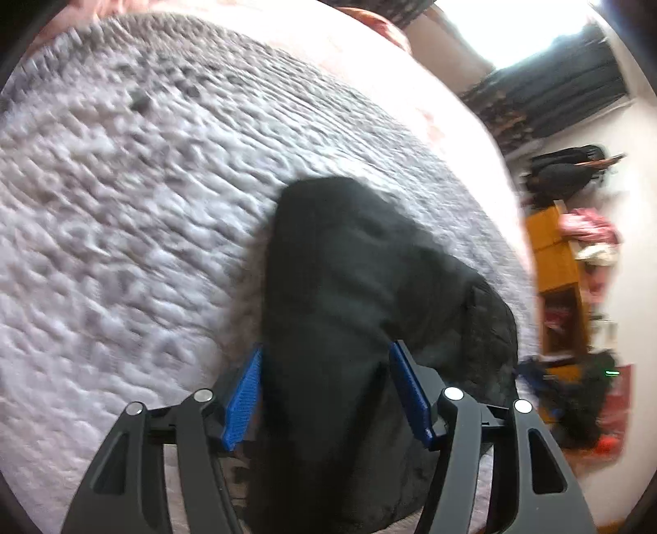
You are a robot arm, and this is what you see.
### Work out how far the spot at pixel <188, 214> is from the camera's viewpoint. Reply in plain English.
Depth: 15.3cm.

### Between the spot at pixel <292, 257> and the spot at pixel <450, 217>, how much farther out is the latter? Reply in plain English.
Something like 16.1cm.

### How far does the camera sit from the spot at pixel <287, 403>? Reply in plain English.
About 11.6cm from the camera.

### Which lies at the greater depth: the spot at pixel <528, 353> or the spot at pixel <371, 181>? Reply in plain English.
I think the spot at pixel <528, 353>.

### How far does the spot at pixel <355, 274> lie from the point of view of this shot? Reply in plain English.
It's 14.7cm away.

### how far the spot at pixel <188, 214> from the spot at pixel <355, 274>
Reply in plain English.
Best guess: 12.1cm.

